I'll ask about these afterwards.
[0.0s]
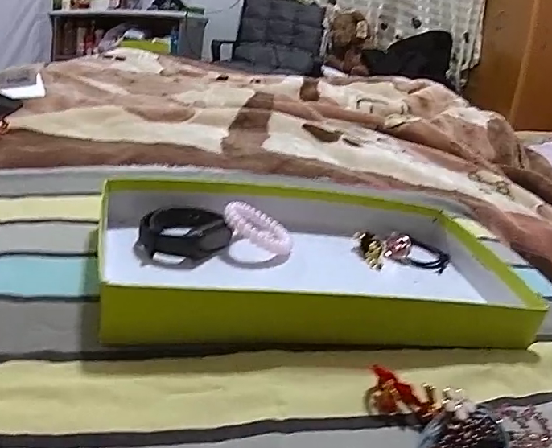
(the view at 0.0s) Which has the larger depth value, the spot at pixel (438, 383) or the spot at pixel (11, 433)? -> the spot at pixel (438, 383)
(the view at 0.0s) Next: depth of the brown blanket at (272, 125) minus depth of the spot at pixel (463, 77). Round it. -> -61 in
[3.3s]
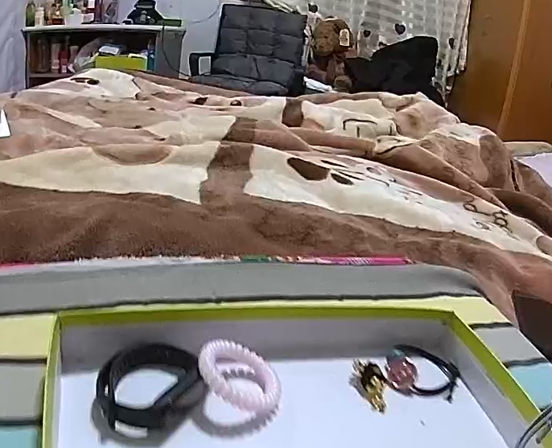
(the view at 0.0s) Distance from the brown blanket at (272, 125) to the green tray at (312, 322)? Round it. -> 31 in
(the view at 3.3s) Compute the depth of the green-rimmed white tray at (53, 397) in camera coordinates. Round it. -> 8 in
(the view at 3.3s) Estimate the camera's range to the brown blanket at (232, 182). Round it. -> 32 in
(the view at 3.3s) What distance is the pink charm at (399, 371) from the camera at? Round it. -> 12 in
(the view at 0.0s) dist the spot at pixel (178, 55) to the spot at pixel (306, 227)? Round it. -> 88 in
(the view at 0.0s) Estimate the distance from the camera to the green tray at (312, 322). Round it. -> 9 in
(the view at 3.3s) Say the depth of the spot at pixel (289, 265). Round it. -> 17 in
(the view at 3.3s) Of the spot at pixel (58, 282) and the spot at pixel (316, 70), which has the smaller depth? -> the spot at pixel (58, 282)
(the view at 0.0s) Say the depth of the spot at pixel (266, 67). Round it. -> 98 in
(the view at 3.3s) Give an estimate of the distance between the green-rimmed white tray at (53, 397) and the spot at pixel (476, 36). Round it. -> 100 in
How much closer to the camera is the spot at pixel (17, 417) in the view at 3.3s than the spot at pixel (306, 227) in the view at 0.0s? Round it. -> 7 in
